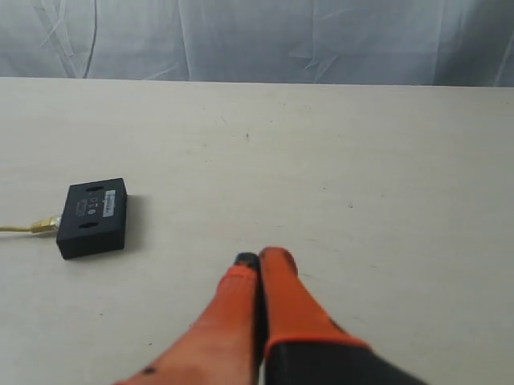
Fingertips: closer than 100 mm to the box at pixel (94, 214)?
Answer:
No.
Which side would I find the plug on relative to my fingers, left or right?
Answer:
Left.
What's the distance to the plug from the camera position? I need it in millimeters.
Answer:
385 mm.
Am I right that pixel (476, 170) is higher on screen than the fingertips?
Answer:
Yes.
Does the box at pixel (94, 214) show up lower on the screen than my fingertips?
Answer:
No.
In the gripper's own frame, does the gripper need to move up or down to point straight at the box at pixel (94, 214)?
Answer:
Down.
